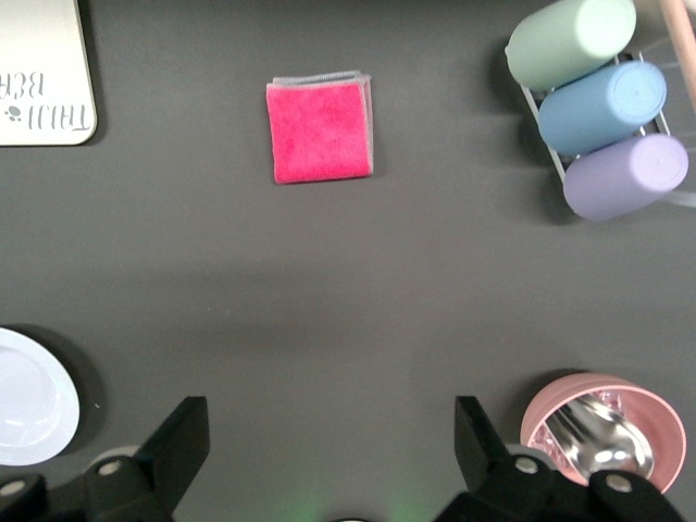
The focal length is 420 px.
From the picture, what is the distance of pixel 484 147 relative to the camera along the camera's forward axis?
515 mm

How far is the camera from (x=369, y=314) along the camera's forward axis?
1.882 ft

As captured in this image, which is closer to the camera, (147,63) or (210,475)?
(147,63)

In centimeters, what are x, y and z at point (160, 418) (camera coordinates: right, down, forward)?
(-28.6, 23.3, 62.6)

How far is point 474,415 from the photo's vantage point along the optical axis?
0.425ft

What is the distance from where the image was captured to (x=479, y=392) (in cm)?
59.5

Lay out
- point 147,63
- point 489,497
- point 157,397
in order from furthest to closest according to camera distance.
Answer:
point 157,397, point 147,63, point 489,497

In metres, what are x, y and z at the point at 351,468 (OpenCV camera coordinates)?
(0.001, 0.311, 0.632)

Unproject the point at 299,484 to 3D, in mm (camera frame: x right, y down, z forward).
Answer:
(-79, 341, 643)

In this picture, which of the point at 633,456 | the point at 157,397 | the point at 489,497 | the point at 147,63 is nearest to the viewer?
the point at 489,497

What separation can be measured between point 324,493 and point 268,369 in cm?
22.3

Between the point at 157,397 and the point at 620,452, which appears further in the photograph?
the point at 157,397

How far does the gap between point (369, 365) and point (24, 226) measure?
19.85 inches

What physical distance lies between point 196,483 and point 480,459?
2.189 ft

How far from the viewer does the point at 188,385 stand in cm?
61.0

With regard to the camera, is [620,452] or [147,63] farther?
[620,452]

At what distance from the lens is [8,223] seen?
56.0 centimetres

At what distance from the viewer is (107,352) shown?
1.976ft

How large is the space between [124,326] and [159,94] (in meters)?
0.32

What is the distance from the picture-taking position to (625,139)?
0.41 meters

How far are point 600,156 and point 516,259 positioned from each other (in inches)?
6.62

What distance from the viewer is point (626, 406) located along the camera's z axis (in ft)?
1.81

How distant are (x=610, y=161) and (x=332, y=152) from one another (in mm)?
294
